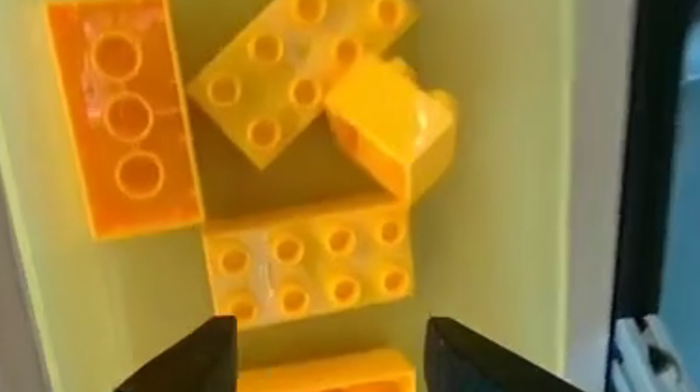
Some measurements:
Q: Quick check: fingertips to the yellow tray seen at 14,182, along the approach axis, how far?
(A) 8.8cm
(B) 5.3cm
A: (A) 8.8cm
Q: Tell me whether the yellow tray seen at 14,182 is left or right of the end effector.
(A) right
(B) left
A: (B) left
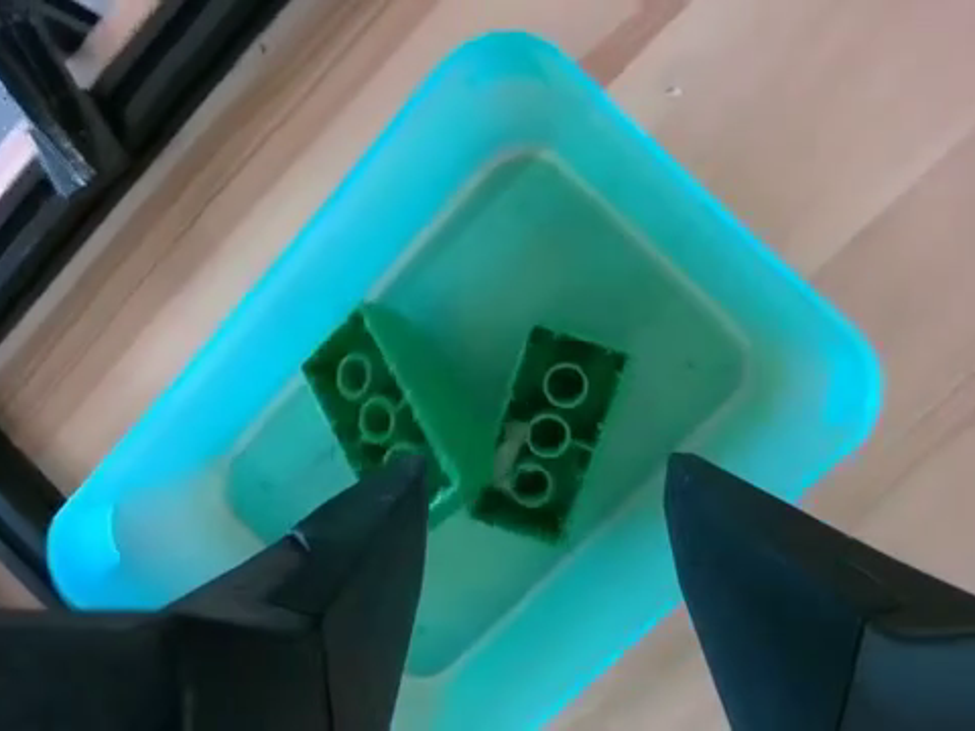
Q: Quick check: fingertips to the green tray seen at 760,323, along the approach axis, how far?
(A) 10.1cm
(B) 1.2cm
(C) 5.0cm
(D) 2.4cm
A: (A) 10.1cm
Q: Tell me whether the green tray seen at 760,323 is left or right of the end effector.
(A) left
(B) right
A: (B) right
